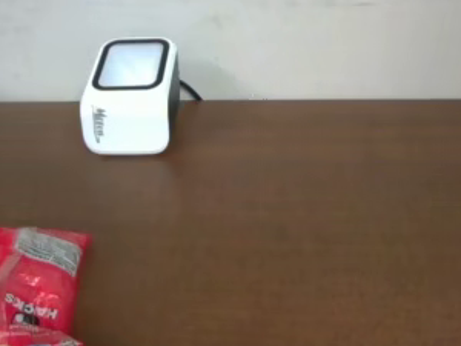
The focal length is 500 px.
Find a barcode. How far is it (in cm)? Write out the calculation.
Pixel: (46, 249)
Opposite edges: (18, 236), (78, 261)
Apparent size = sqrt((78 - 18)^2 + (261 - 236)^2) = 65 px
True size: about 4.3 cm
Distance = focal length * true size / apparent size = 500 * 4.3 / 65 = 33.1 cm
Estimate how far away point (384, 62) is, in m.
0.595
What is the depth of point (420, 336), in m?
0.297
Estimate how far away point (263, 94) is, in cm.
63.0
